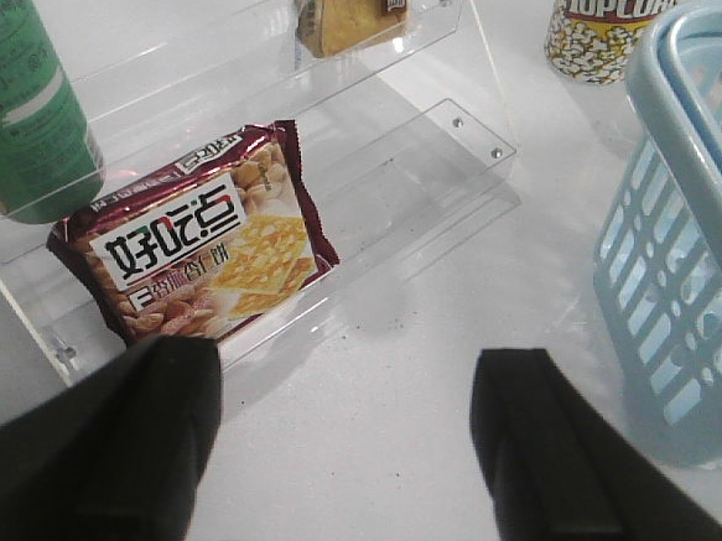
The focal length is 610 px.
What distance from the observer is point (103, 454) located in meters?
0.084

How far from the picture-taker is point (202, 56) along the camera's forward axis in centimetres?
57.0

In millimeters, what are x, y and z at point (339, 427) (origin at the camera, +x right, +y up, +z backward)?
(-13, -97, -381)

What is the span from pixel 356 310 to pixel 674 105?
233 millimetres

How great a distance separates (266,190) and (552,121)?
0.981ft

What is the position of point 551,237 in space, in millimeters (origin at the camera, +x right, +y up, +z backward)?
(145, 26, -464)

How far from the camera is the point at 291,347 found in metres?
0.410

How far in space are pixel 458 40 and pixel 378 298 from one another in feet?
1.012

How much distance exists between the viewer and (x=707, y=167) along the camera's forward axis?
25.5cm

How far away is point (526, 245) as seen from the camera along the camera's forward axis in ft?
1.507

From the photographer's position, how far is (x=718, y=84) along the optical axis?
0.346 metres

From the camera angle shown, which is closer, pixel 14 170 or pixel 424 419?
pixel 14 170

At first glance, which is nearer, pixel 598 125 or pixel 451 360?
pixel 451 360

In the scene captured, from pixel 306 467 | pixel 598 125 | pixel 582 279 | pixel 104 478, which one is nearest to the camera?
pixel 104 478

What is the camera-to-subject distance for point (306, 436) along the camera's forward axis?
1.239 feet

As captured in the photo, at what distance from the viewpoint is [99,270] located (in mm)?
312

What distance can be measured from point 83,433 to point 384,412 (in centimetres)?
31.7

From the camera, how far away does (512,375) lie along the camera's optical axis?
0.343 ft

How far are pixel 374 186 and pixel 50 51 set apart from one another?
26.2cm

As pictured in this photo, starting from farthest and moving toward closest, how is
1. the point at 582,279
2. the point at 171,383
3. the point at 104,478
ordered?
the point at 582,279
the point at 171,383
the point at 104,478

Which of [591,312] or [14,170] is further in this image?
[591,312]

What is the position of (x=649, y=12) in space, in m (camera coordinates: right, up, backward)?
(0.233, 0.208, -0.488)

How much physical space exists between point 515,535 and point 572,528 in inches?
0.68
